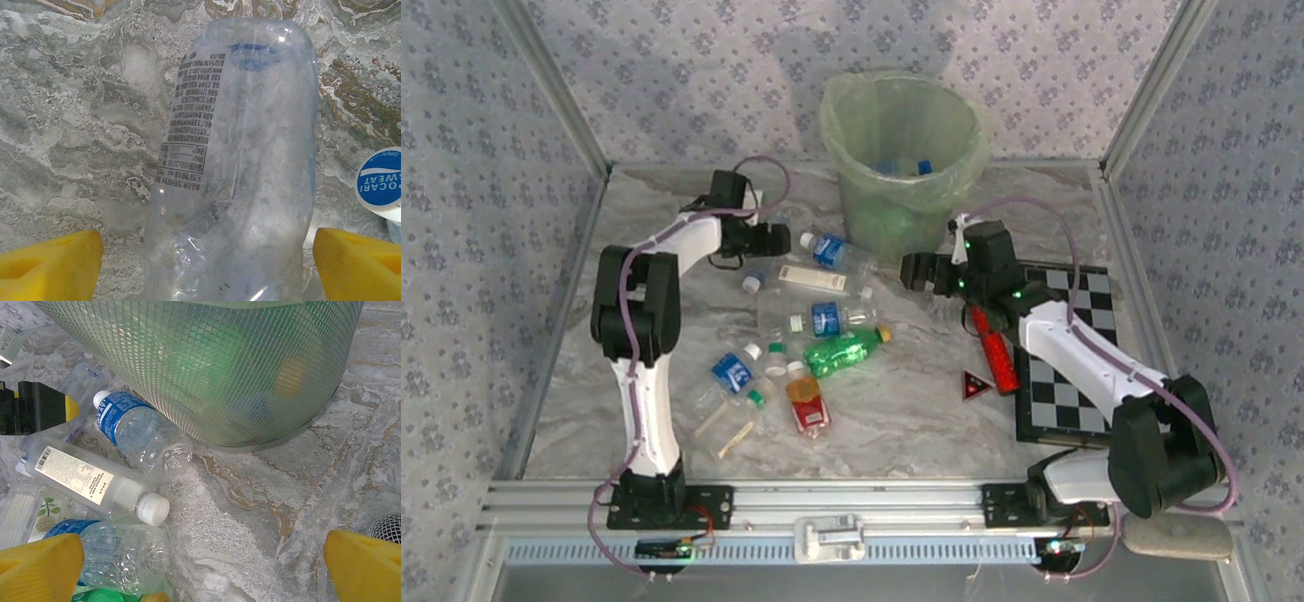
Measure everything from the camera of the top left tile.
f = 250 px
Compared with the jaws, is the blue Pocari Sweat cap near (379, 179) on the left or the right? right
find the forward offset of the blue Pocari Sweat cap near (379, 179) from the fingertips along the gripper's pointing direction ~21 mm
